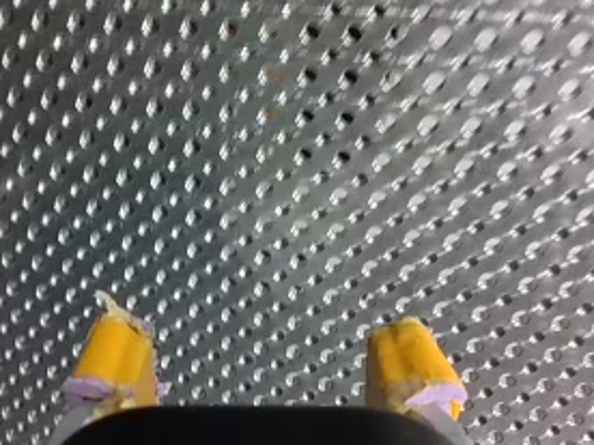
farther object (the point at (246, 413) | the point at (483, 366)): The point at (483, 366)
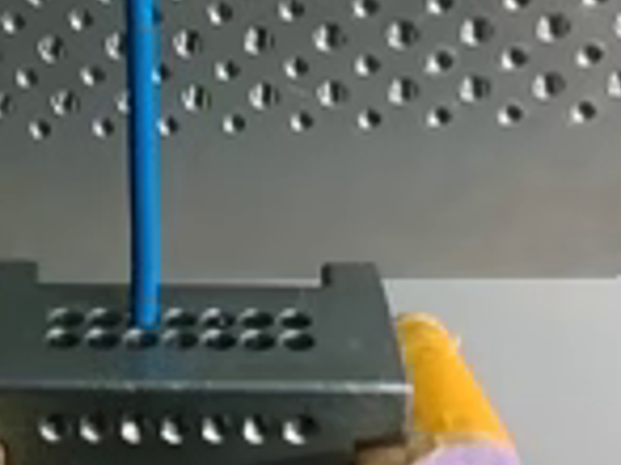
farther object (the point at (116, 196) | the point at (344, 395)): The point at (116, 196)
